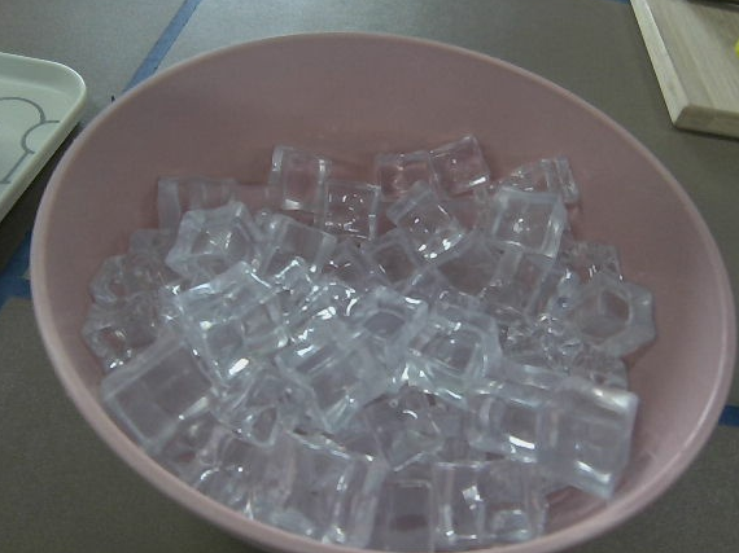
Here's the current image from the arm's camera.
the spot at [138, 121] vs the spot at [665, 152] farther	The spot at [665, 152].
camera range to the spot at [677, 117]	400 mm.
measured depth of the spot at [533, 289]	219 mm.
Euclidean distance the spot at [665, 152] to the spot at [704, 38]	140 mm.
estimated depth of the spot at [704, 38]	454 mm.
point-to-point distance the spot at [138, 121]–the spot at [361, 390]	119 mm.
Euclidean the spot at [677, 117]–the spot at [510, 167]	211 mm.
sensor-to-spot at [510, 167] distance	257 mm.
